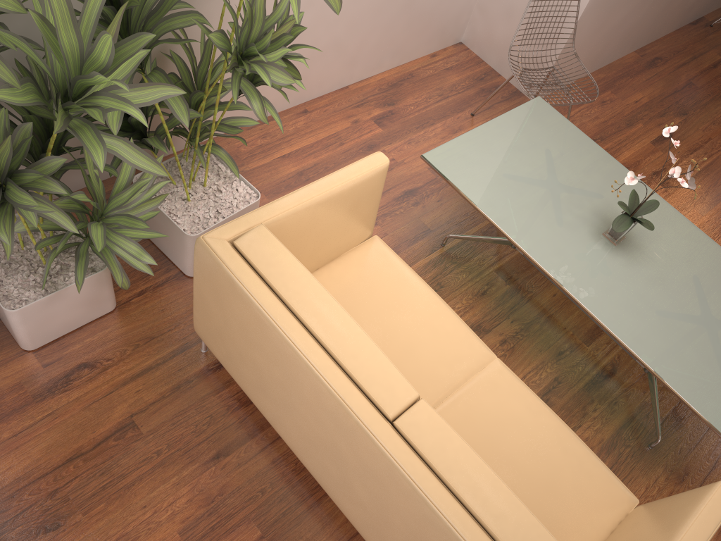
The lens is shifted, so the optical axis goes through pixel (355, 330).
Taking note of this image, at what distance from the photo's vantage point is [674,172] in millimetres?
2485

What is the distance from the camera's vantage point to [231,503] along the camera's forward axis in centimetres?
242

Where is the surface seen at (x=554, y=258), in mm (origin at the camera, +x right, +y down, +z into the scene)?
(868, -318, 2716)

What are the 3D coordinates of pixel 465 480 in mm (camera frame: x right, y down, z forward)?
(313, 428, 1783)

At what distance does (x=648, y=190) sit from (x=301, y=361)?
2169mm

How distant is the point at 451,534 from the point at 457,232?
207 cm

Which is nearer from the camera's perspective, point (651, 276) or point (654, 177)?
point (651, 276)

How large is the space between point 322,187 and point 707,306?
5.91 ft

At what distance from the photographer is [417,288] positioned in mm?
2631

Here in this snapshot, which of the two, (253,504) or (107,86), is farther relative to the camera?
(253,504)

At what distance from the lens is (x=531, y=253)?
2.70m

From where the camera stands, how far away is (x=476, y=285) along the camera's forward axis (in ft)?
10.8

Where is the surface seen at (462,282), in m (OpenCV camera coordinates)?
(0.56, -0.26, 3.28)

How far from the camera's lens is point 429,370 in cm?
244

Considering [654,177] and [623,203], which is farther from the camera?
[654,177]

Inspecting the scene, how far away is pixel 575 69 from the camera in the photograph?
172 inches

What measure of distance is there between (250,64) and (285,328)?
0.92m

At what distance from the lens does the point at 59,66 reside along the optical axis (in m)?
1.64

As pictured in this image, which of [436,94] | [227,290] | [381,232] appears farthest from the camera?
[436,94]

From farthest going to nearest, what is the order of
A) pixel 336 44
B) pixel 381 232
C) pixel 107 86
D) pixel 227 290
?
pixel 336 44, pixel 381 232, pixel 227 290, pixel 107 86

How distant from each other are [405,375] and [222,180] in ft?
4.22

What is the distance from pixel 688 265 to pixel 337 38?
2226mm

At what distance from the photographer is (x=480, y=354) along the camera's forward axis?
254 centimetres
